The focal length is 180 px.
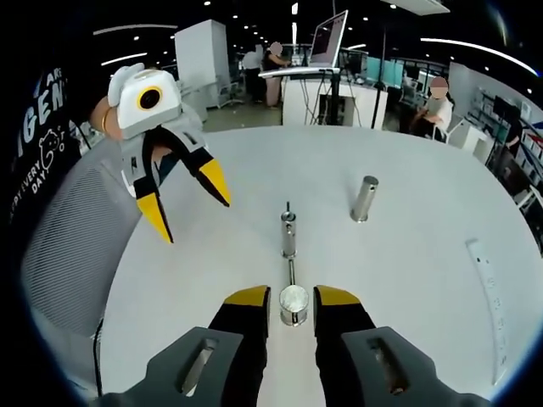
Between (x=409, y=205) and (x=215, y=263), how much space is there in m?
0.309

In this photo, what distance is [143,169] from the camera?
13.6 centimetres

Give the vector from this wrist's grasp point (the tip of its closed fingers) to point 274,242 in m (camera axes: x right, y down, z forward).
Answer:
(-0.014, -0.018, 0.093)

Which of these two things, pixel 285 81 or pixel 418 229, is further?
pixel 285 81

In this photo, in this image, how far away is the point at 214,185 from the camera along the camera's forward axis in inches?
6.36

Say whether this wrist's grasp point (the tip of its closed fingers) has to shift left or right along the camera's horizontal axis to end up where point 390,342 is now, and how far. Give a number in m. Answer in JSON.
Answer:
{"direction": "right", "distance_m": 0.033}

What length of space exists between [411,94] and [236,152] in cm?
468.7

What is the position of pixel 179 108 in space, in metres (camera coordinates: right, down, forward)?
(-0.119, -0.112, 0.158)

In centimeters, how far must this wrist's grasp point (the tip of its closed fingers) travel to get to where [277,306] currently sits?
5.4

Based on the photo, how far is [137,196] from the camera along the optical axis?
123 millimetres

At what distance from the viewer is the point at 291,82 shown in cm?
149.5

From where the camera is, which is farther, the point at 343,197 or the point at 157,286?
the point at 343,197

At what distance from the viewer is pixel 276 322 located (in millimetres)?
149

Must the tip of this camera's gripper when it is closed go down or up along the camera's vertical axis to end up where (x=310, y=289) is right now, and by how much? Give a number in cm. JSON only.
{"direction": "down", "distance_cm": 2.5}

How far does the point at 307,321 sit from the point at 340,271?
6.8cm

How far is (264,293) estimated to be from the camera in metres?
0.096

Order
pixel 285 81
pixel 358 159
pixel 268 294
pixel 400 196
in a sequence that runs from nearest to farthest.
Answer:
pixel 268 294 < pixel 400 196 < pixel 358 159 < pixel 285 81

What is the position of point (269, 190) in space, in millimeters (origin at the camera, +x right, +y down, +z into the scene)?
(-22, -27, 288)

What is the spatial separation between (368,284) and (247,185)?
23.7cm

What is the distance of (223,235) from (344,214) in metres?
0.170

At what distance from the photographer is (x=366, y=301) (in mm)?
157

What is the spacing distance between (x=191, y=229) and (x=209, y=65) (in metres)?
4.015

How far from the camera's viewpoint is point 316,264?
0.194 m

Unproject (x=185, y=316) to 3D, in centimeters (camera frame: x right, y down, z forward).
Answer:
(-10.7, 12.0, 14.8)

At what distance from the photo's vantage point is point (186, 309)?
154 millimetres

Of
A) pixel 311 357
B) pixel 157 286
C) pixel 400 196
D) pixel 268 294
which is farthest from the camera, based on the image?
pixel 400 196

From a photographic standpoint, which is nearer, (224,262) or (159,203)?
(159,203)
